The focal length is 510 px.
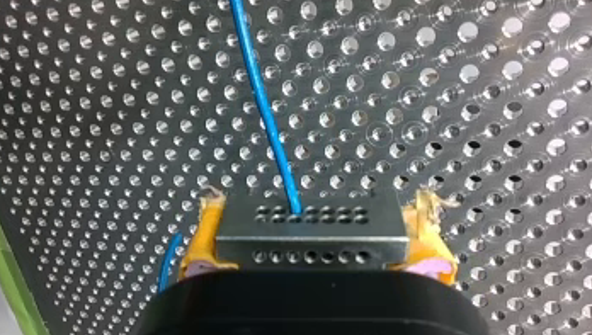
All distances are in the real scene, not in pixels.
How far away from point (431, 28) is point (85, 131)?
0.258 metres

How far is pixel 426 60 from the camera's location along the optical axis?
26.2 centimetres

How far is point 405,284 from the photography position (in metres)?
0.084

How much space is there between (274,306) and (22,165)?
0.405 meters

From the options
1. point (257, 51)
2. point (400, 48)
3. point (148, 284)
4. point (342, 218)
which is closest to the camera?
point (342, 218)

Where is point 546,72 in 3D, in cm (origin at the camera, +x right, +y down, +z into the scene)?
(11.9, -4.5, 24.1)

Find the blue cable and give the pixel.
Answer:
(261,97)

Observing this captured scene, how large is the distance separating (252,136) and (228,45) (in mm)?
58

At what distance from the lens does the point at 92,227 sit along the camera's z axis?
0.425 metres

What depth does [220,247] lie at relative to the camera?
11.4 centimetres

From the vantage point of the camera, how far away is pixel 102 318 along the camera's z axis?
1.569 ft

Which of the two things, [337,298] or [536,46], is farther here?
[536,46]

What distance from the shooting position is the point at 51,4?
0.340 metres

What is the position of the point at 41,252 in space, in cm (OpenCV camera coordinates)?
(-22.9, 7.7, 46.6)

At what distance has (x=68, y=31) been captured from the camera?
13.57 inches

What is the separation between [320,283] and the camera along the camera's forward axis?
0.279 ft

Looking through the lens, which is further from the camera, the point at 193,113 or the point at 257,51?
the point at 193,113

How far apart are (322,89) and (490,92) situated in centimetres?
9.1
